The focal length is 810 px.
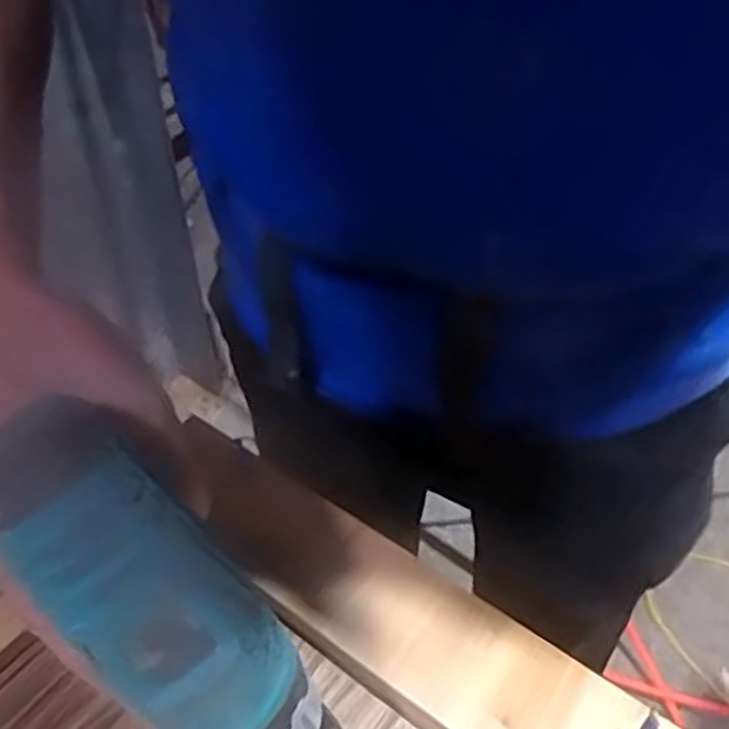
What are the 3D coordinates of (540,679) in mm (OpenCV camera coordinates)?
(83, 155, 411)

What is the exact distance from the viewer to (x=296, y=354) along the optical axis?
489mm

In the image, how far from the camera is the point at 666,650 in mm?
1263

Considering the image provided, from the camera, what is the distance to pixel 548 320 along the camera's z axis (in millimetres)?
392

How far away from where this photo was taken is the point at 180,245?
150.4 centimetres

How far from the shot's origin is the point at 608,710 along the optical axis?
1.304 feet

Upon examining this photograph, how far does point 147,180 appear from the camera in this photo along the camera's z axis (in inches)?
53.98

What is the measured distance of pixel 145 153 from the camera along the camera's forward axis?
1350 mm

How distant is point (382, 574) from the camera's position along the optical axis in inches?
17.70

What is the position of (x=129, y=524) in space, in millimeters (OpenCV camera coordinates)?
(-66, 44, 217)

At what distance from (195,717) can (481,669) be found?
21.5 centimetres

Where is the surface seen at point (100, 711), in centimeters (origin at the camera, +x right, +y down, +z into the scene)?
(-14.2, 18.2, 41.6)

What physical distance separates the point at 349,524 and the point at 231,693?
0.24m

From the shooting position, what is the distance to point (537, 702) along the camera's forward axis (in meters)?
0.40
